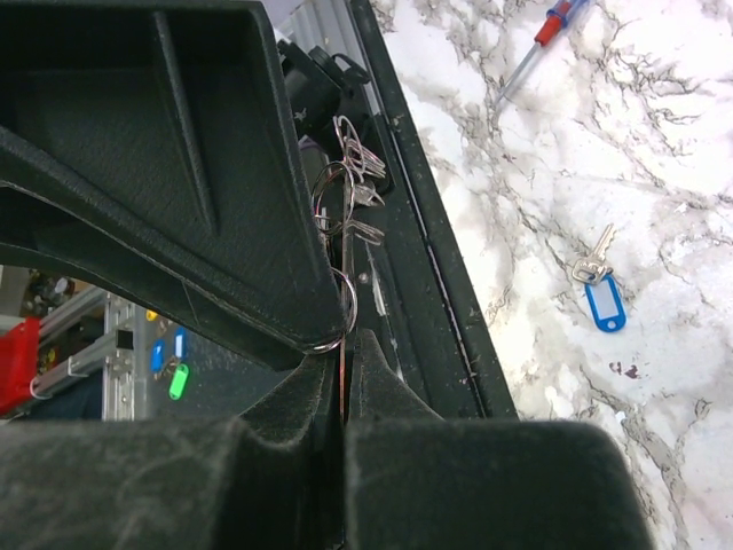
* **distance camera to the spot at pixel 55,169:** 3.4 in
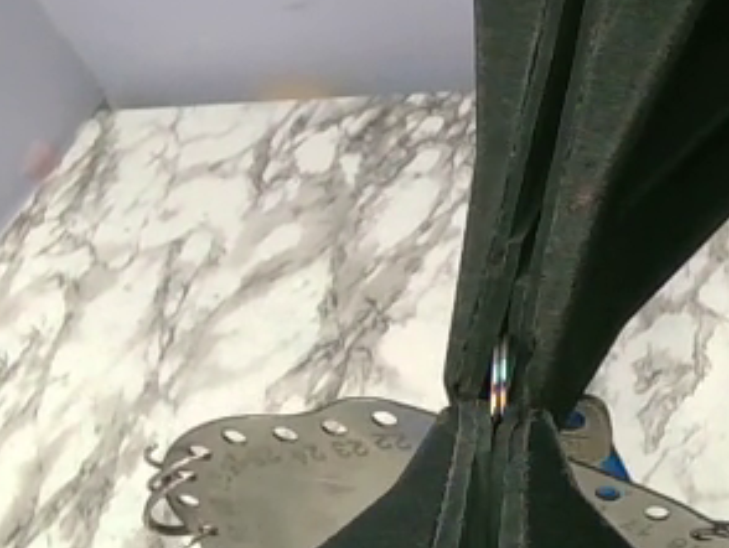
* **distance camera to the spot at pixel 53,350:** 30.1 in
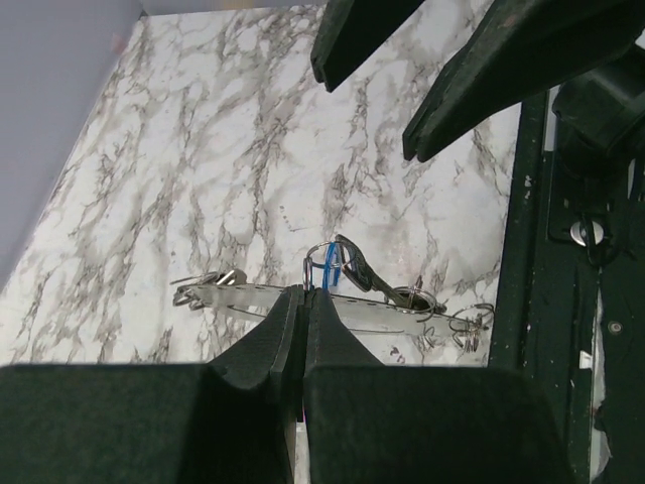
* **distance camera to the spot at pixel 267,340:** 3.6 in
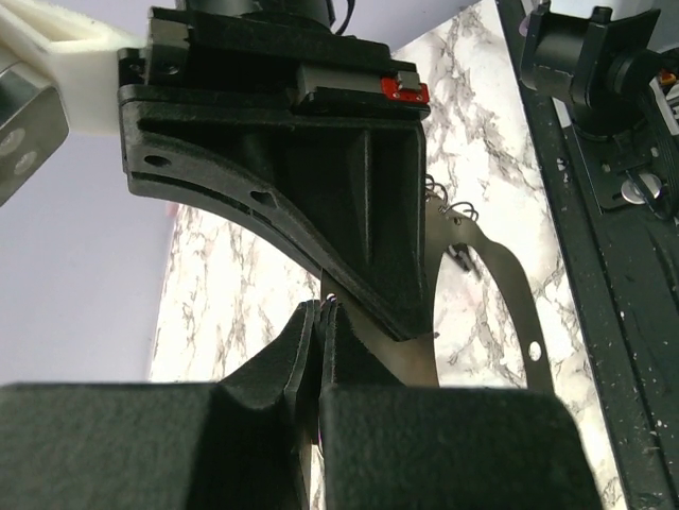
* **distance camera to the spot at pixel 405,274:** 6.3 in
